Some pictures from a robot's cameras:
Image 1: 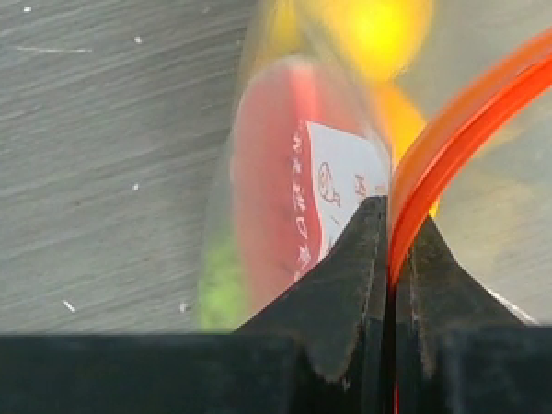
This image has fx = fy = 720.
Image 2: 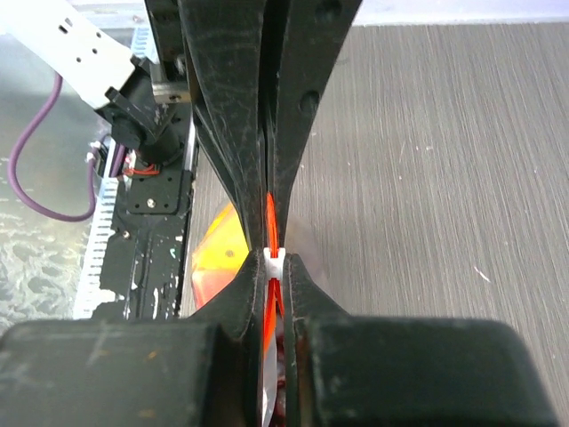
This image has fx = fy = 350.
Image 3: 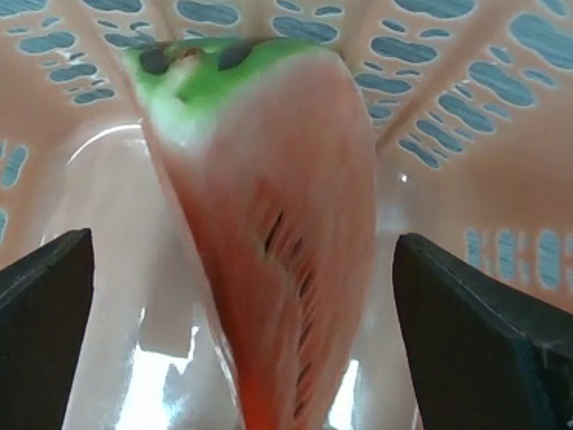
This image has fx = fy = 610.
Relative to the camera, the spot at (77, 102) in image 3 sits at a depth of 0.19m.
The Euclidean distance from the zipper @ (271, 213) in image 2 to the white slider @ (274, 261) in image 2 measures 0.02m.
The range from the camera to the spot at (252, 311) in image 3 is 0.13m.
